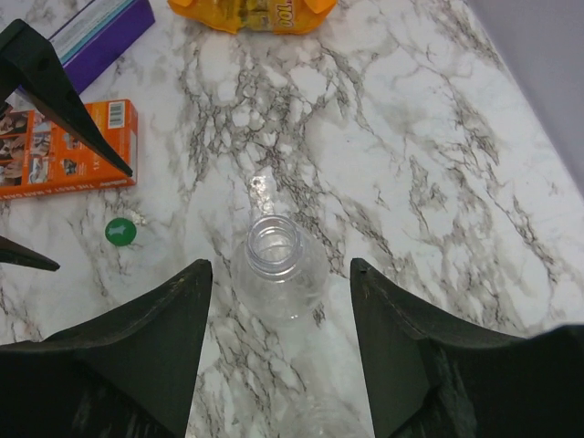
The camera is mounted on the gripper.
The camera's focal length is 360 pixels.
Comparing how far the spot at pixel (318, 346) and the spot at pixel (115, 381) are from the camera, the nearer is the spot at pixel (115, 381).
In the depth comparison of the spot at pixel (217, 95) and the spot at pixel (337, 410), the closer one is the spot at pixel (337, 410).
When the spot at pixel (185, 356) and the spot at pixel (99, 404) are compared by camera distance, the farther is the spot at pixel (185, 356).
Measured point to point, the spot at pixel (115, 381) and the spot at pixel (217, 95) are 42.3 cm apart.
